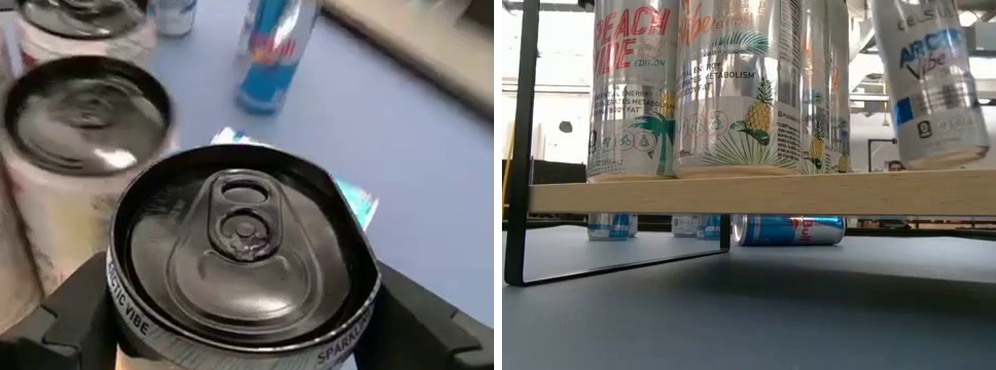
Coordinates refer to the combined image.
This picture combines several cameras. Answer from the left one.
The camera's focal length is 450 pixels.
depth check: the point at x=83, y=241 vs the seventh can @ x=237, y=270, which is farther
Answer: The point at x=83, y=241 is the farther one.
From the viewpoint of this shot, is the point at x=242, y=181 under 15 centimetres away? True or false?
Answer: true
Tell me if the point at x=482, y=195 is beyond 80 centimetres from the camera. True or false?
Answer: false
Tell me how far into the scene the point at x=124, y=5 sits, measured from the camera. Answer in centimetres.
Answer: That's 18 centimetres.
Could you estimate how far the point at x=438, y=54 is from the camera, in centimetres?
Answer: The depth is 229 centimetres.
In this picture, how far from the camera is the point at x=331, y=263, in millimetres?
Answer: Roughly 94 millimetres.
